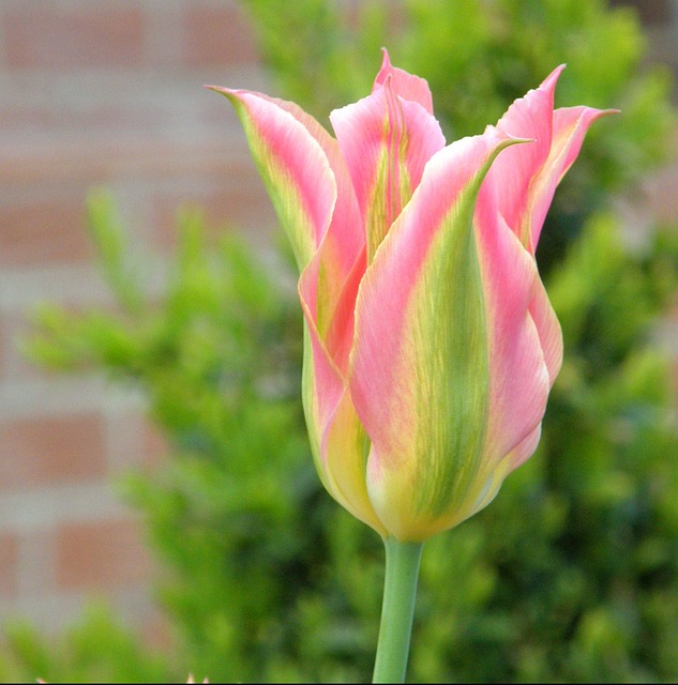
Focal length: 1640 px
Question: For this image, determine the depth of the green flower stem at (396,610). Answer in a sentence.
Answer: That's 232mm.

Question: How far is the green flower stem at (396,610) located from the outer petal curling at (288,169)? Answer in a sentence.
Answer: It's about 65mm.

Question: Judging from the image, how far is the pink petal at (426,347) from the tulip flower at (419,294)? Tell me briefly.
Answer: About 8mm.

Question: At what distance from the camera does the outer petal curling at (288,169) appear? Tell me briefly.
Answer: Roughly 235mm from the viewpoint.

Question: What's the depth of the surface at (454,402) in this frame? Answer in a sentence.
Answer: Its depth is about 231mm.

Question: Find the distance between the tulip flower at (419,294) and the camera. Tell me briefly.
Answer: About 225mm from the camera.

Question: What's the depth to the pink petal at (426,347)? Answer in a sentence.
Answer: I'd say 228mm.

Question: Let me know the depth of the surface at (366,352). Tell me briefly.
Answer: About 227mm from the camera.

